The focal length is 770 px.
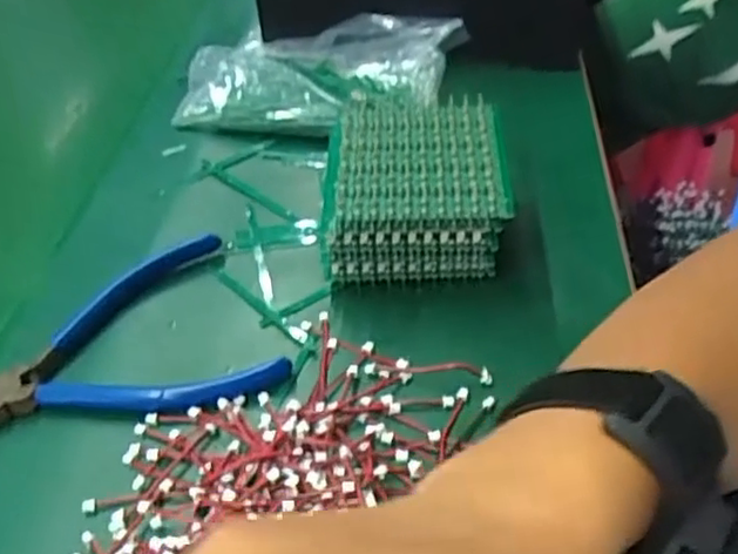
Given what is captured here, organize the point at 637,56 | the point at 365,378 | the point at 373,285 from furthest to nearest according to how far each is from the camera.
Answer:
1. the point at 637,56
2. the point at 373,285
3. the point at 365,378

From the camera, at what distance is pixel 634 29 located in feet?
3.180

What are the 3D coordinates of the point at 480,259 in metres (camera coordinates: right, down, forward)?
(0.053, -0.008, 0.364)

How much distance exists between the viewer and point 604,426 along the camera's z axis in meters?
0.212

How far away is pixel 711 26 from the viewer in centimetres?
97.8

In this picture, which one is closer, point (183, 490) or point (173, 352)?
point (183, 490)

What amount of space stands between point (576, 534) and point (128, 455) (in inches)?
7.75

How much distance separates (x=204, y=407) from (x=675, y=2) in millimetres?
893

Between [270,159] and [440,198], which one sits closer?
[440,198]

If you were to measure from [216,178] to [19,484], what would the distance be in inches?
8.65

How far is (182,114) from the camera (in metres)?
0.515

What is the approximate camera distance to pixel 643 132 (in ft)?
3.498

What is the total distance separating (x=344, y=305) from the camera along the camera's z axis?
1.210 ft

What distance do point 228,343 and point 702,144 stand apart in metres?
0.989

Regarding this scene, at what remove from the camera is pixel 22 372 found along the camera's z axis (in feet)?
1.118

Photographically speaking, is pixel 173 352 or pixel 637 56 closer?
pixel 173 352

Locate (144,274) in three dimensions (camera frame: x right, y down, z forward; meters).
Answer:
(-0.114, -0.002, 0.389)

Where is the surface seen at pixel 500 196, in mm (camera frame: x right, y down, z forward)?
(59, -36, 345)

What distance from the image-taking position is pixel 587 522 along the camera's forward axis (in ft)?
0.621

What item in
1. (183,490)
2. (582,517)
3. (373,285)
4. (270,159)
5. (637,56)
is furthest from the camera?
(637,56)

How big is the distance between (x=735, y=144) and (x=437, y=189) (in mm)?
1341

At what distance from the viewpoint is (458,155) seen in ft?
1.218

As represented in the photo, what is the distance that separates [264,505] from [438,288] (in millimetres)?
142
